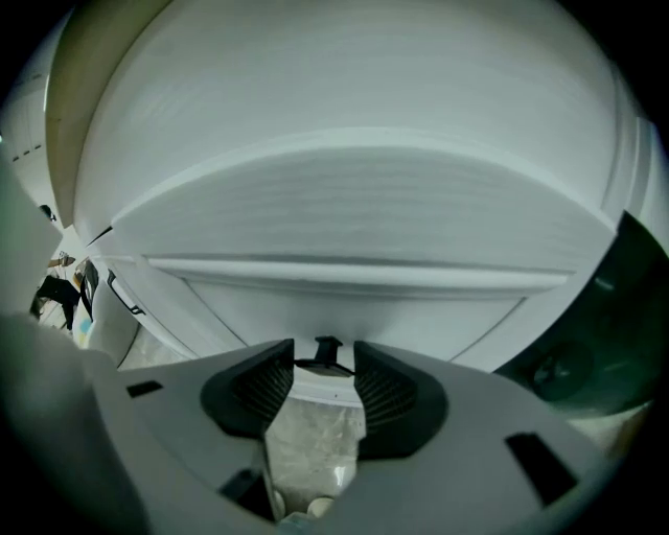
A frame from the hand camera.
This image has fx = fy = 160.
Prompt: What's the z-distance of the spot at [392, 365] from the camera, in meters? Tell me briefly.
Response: The distance from the camera to the spot at [392, 365] is 0.060 metres.

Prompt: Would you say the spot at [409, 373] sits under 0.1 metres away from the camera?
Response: yes

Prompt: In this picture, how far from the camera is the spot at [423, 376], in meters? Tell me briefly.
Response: Looking through the camera, the spot at [423, 376] is about 0.048 metres away.

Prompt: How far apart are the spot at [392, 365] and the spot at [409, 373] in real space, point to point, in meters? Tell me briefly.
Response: Measured point to point, the spot at [392, 365] and the spot at [409, 373] are 0.010 metres apart.

